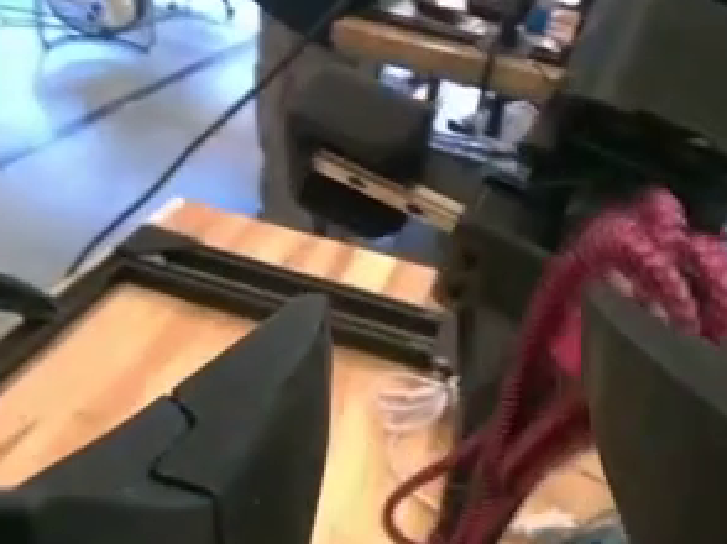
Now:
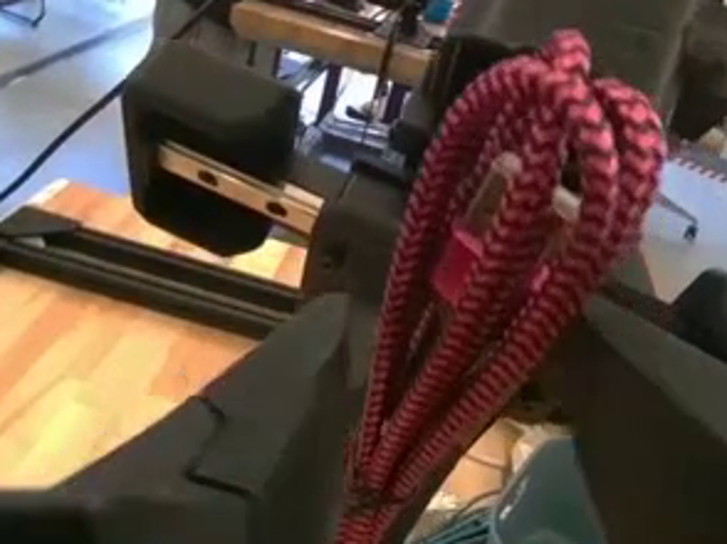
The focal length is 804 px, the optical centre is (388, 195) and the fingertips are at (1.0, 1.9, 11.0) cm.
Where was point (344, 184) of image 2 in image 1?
[477, 194]
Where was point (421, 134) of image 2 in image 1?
[544, 152]
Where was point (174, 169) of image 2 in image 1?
[327, 173]
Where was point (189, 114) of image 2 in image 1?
[336, 129]
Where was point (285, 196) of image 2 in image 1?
[420, 198]
